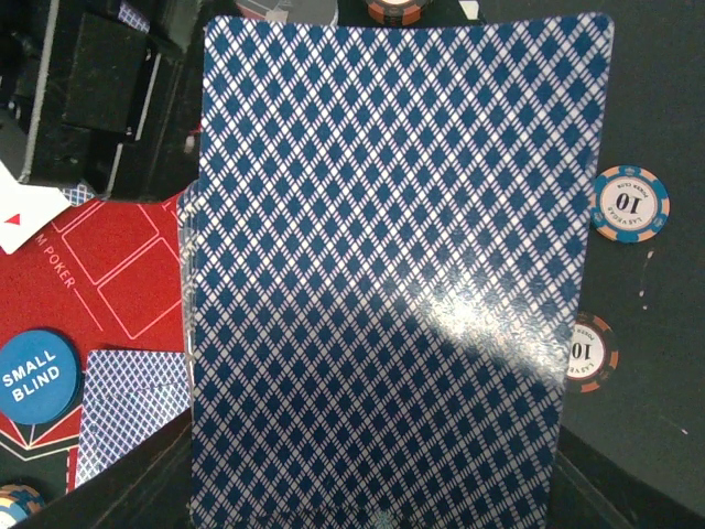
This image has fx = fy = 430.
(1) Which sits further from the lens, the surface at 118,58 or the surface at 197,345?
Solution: The surface at 118,58.
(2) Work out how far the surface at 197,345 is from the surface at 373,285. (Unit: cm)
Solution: Roughly 3.1 centimetres.
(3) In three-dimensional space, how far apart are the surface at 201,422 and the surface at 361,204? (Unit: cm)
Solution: Roughly 4.5 centimetres.
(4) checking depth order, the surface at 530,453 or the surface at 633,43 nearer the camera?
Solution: The surface at 530,453.
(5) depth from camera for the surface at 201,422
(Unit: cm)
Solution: Roughly 7.2 centimetres.
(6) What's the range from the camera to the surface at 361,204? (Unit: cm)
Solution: Roughly 6.5 centimetres.
